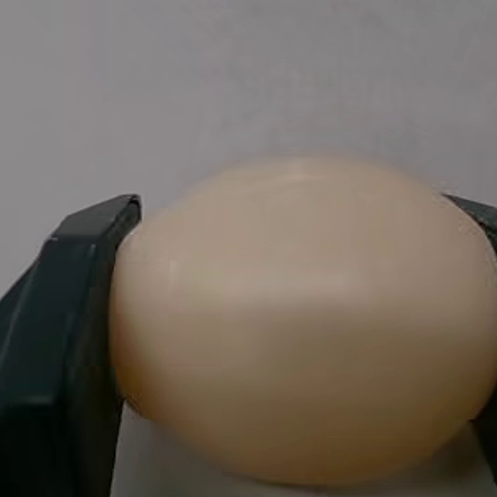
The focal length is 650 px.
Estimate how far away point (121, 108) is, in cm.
13.1
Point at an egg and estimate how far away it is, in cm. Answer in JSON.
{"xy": [307, 326], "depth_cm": 6.8}
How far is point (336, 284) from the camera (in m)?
0.069
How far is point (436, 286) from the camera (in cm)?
7.0
